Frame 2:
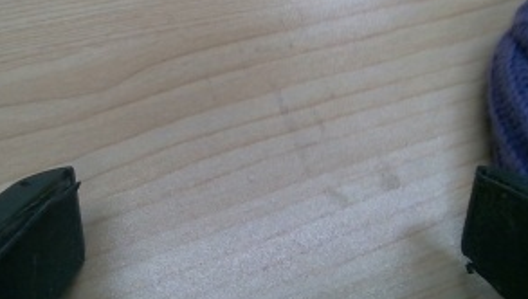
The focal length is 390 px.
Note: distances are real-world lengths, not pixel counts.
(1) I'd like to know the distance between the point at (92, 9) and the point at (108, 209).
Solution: 3.0 inches
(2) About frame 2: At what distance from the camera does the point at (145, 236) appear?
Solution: 3.8 inches
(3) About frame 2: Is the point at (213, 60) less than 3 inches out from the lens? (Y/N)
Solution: N
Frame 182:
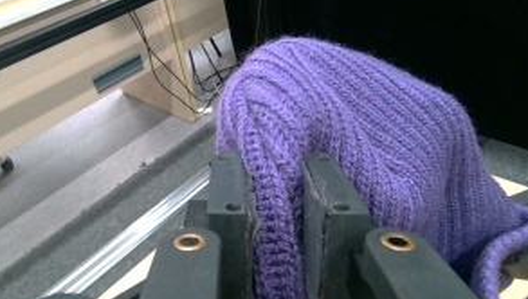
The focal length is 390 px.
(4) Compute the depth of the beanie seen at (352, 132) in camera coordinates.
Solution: 4.4 inches
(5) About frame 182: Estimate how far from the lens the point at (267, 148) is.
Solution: 3.8 inches
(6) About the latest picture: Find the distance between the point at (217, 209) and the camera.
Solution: 3.0 inches
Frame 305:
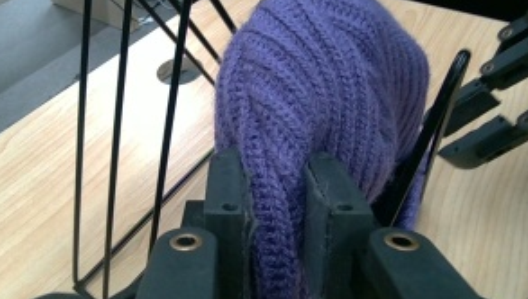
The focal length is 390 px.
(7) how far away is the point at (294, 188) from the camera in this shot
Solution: 3.7 inches
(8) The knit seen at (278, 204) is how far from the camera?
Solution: 3.5 inches
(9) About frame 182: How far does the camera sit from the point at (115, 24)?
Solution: 51.8 inches
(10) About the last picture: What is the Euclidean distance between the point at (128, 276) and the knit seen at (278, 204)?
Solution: 7.9 inches
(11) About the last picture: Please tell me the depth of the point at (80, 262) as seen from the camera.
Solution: 10.3 inches
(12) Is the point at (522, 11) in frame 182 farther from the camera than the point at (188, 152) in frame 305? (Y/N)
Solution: Y
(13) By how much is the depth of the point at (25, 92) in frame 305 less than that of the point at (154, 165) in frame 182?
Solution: 8.3 inches
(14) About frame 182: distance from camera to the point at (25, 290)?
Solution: 44.3 inches
